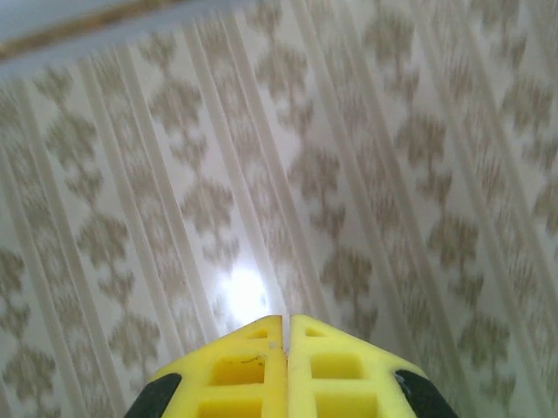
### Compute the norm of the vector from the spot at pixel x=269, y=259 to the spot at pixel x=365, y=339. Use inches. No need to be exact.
About 6 inches.

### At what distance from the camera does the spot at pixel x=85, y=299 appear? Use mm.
About 431 millimetres.

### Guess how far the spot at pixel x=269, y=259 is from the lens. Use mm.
About 429 millimetres.

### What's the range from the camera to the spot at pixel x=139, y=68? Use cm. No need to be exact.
About 43 centimetres.

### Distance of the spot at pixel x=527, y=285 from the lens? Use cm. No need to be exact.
About 43 centimetres.

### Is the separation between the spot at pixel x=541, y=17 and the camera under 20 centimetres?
No.

